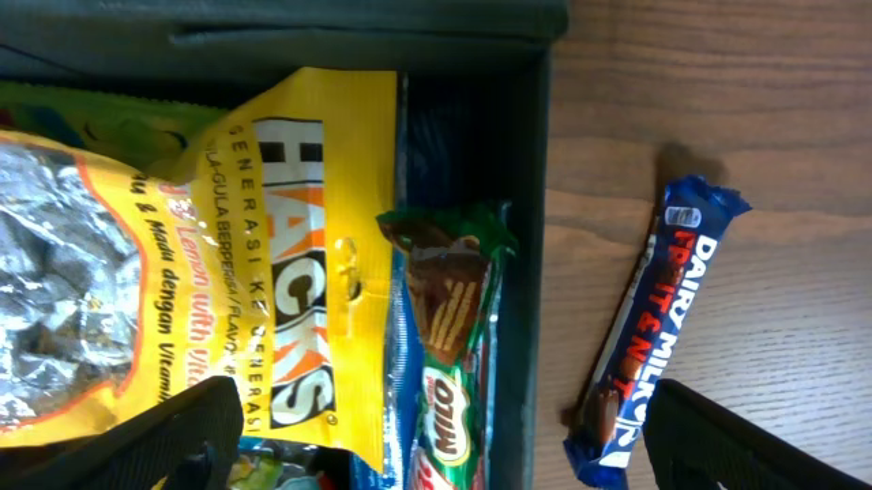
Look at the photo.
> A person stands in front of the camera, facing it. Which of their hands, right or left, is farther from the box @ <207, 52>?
Left
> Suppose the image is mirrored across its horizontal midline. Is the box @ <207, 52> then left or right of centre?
Left
